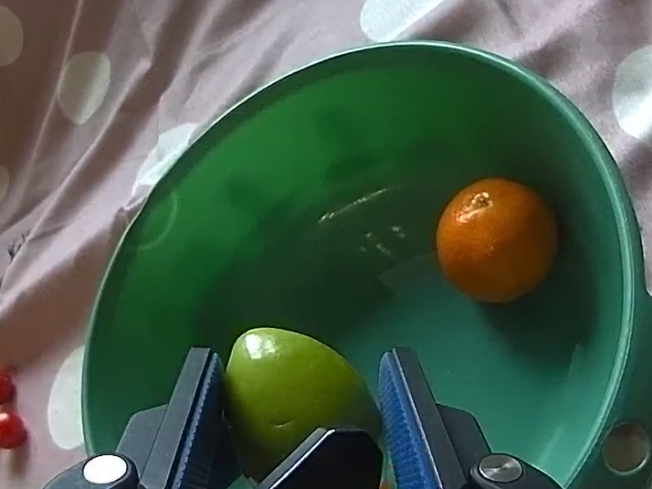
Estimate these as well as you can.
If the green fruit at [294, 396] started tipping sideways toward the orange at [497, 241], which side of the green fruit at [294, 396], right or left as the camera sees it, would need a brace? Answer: right
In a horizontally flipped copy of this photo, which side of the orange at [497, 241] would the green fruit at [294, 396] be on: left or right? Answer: right
